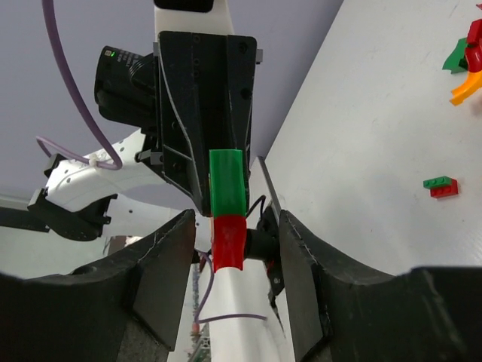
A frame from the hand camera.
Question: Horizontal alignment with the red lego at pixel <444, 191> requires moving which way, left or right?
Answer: Right.

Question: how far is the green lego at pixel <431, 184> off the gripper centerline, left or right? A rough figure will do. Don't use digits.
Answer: Right by twenty centimetres.

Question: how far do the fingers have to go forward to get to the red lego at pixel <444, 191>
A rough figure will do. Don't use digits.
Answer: Eleven centimetres.

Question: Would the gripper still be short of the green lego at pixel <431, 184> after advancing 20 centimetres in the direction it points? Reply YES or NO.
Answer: NO.

